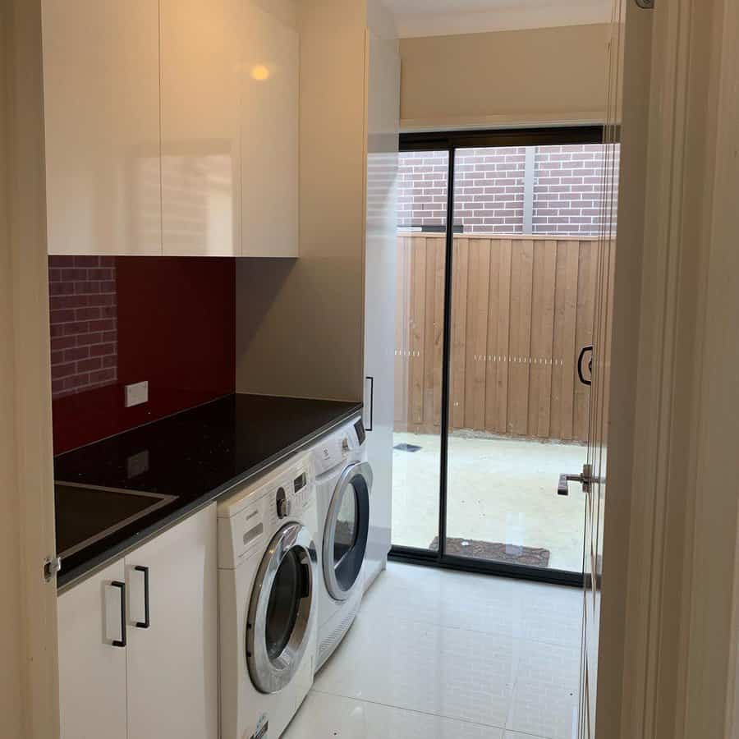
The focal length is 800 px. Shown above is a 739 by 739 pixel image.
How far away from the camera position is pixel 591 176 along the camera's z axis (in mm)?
3621

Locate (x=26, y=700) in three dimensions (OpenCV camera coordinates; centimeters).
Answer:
(-45, 43, 103)

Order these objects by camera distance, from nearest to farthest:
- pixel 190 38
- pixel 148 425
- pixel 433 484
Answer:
pixel 190 38 < pixel 148 425 < pixel 433 484

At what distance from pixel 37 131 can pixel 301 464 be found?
1752 mm

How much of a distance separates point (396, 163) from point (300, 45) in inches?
27.0

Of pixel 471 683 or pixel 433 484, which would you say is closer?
pixel 471 683

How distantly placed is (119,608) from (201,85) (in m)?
1.58

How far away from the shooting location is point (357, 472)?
10.4 feet

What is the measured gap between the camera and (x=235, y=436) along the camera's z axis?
9.02ft

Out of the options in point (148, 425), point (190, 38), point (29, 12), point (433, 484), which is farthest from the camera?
point (433, 484)

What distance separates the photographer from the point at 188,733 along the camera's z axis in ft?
6.64

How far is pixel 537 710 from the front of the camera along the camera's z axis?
9.08ft

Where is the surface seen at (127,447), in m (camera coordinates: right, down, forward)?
(-0.78, 0.25, 2.57)

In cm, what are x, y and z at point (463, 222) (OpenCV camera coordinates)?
(45, -70, 382)

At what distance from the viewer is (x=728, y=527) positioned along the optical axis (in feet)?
1.86

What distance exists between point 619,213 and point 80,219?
1.49 meters

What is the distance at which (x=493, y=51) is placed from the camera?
3527 mm

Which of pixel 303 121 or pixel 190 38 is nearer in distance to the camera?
pixel 190 38

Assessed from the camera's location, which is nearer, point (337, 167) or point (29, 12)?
point (29, 12)

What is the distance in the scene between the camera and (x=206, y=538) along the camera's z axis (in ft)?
6.78

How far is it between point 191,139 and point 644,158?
197 cm

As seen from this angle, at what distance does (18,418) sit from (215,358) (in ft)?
7.97

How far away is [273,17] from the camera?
2988mm
